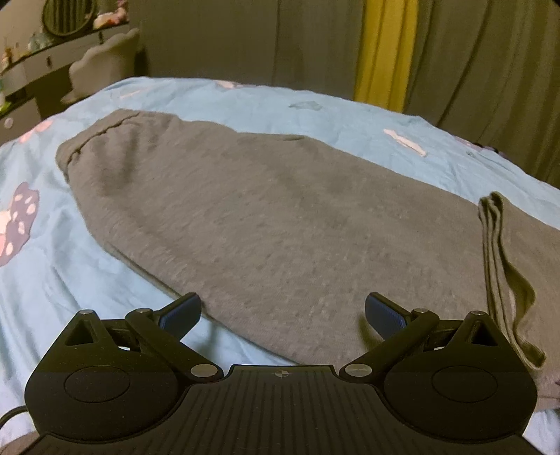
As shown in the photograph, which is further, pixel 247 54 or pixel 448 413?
pixel 247 54

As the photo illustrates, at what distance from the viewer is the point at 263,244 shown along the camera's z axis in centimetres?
19.9

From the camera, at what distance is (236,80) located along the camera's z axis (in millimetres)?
1202

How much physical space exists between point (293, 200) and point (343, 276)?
84 mm

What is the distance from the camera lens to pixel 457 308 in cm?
17.0

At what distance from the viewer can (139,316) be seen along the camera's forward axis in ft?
0.279

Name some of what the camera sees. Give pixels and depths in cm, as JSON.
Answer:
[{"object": "folded-over cuff", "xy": [501, 251], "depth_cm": 19.7}, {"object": "blue bed", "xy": [70, 273], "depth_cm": 17.9}]

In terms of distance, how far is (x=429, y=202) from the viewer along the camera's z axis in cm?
24.2

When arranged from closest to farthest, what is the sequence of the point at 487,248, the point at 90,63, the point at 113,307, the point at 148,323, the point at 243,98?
the point at 148,323 → the point at 113,307 → the point at 487,248 → the point at 243,98 → the point at 90,63

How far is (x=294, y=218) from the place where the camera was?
0.220 m

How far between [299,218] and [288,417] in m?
0.183

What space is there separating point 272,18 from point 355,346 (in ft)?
4.338

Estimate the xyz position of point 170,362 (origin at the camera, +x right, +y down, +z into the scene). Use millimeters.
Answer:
(-32, 37, 63)

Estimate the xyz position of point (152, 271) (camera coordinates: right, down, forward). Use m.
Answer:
(-0.089, 0.027, 0.163)

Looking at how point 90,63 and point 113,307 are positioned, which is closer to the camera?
point 113,307

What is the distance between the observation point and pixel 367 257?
0.656ft

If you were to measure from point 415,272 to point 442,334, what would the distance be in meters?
0.120

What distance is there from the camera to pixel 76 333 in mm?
67
